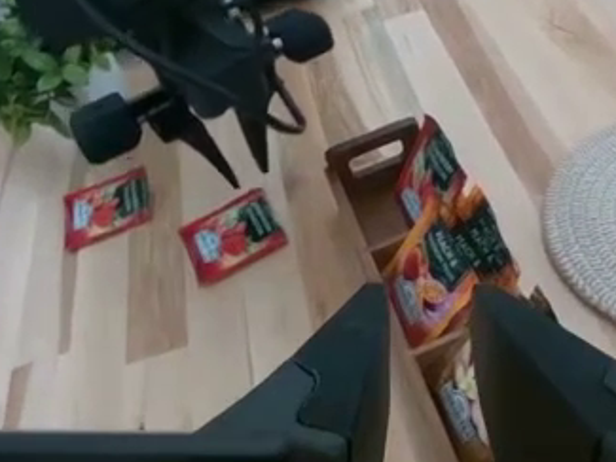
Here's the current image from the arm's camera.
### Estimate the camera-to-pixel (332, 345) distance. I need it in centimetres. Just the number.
8.1

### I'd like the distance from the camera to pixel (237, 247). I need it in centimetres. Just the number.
48.1

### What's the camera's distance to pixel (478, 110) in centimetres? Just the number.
50.1

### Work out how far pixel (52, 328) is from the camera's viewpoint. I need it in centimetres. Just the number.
48.7

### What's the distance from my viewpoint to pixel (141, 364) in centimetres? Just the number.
44.6

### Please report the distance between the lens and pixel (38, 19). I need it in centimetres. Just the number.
32.0

